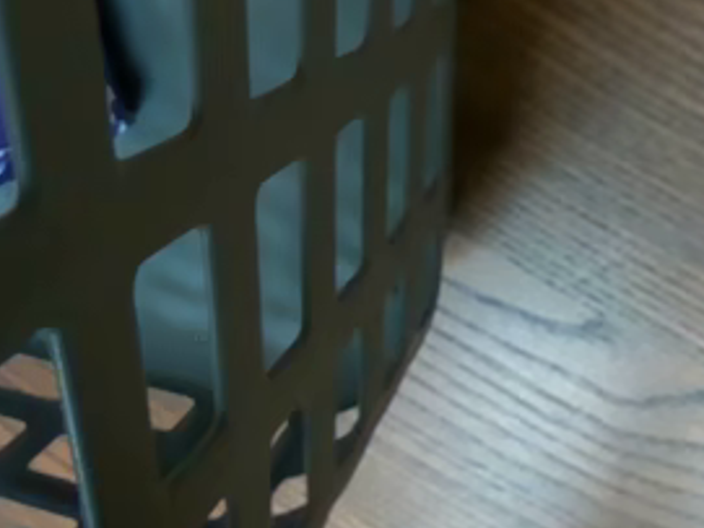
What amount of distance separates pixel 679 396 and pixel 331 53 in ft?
0.48

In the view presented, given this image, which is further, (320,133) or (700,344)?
(700,344)

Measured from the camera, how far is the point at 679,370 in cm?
22.3

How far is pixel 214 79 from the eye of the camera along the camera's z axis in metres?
0.11

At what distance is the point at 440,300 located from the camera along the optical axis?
0.824ft

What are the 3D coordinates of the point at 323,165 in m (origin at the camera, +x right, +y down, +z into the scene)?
(-0.004, -0.016, 0.144)

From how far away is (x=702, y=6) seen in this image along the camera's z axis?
18.5 cm

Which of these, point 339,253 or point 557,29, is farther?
point 557,29

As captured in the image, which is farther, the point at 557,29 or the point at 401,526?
the point at 401,526

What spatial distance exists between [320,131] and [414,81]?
0.05m

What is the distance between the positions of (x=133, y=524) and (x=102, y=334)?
2.4 centimetres

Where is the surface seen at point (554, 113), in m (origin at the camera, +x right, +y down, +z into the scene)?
(0.052, -0.039, 0.212)

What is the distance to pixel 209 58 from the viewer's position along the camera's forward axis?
107 millimetres

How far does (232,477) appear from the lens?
0.13m

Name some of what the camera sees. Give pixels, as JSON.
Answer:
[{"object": "basket", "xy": [287, 219]}]

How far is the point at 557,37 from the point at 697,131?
0.136ft

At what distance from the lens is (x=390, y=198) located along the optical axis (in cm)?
18.6

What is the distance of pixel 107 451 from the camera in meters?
0.10
